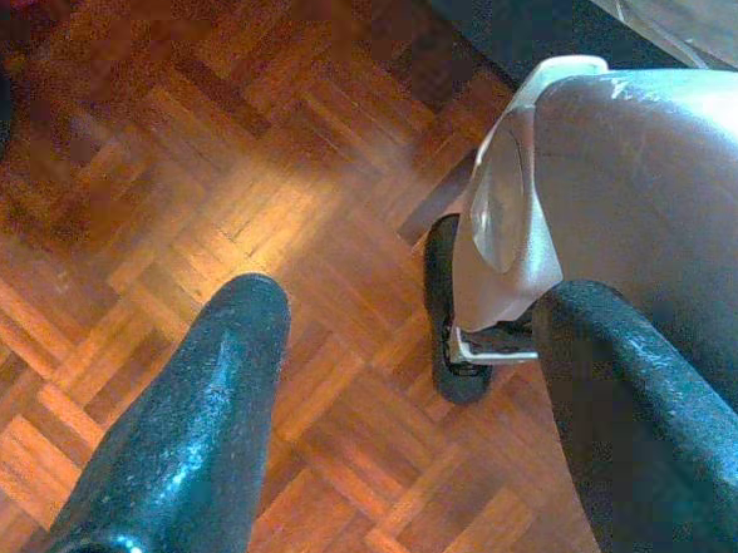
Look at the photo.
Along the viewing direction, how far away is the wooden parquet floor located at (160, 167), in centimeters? From the viewpoint of this photo, the wooden parquet floor located at (160, 167) is 56.6 centimeters away.
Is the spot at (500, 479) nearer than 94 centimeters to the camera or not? yes
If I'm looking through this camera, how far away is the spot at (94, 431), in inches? The camera is separated from the spot at (94, 431) by 22.3 inches.
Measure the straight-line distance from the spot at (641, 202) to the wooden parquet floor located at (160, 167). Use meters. The Euclidean distance from the spot at (641, 202) to the wooden parquet floor located at (160, 167) measures 0.553 meters.
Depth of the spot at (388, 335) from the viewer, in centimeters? The z-distance from the camera to the spot at (388, 335) is 56.5 centimeters.
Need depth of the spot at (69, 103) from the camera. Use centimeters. Relative to the camera, the spot at (69, 103) sits at a depth of 56.5 centimeters.
